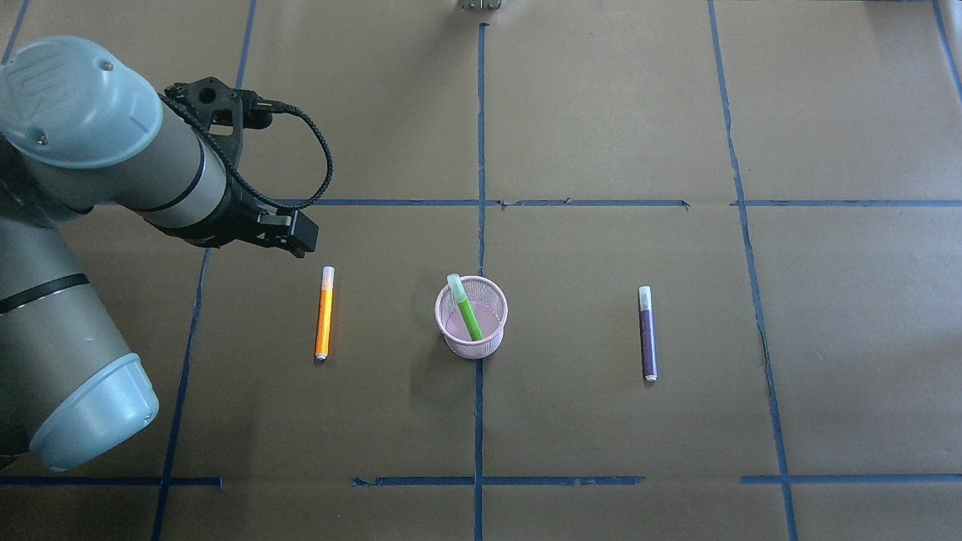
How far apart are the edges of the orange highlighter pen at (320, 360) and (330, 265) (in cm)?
13.7
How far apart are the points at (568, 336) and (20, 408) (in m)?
0.611
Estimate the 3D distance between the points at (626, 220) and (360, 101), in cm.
46.9
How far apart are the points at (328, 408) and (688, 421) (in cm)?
48.3
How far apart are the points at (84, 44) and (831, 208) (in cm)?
93.5
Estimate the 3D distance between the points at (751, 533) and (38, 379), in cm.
75.5
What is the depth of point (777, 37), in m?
1.017
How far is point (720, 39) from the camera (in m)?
1.013
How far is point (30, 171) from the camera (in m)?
0.347
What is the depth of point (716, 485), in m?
0.757
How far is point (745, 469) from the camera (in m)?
0.763
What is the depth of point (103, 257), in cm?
85.7
